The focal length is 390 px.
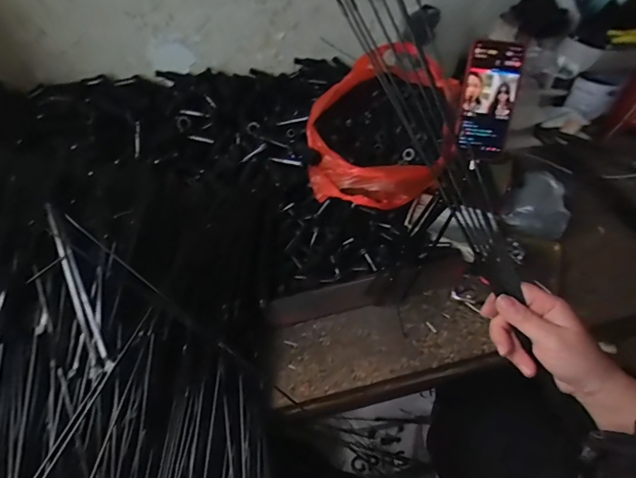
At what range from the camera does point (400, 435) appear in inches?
43.52

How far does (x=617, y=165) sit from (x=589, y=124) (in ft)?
0.49

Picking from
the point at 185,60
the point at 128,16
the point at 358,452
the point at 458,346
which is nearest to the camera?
the point at 458,346

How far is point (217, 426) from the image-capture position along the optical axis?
417 millimetres

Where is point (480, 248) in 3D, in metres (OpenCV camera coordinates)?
(0.233, 0.013, 0.558)

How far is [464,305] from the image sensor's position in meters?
0.53

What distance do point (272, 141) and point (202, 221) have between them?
0.700 feet

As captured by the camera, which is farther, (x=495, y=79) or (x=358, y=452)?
(x=358, y=452)

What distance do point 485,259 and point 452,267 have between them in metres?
0.05

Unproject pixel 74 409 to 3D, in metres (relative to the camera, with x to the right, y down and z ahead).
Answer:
(-0.232, 0.162, 0.372)

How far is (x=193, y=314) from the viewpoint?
0.44 metres

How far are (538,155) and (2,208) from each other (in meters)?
0.84

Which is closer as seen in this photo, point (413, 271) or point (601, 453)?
point (601, 453)

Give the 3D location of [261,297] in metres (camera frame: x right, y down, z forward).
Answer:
(-0.075, 0.077, 0.516)

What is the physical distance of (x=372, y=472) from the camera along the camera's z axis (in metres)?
1.04

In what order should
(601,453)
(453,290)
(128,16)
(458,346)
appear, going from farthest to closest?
(128,16) → (453,290) → (458,346) → (601,453)

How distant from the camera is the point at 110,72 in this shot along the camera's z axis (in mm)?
757

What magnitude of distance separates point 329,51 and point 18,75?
599 millimetres

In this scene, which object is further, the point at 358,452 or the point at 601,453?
the point at 358,452

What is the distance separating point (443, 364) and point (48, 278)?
46.5 cm

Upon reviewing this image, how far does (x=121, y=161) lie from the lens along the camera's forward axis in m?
0.69

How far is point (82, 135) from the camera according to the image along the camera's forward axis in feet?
2.29

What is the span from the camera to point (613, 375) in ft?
1.05
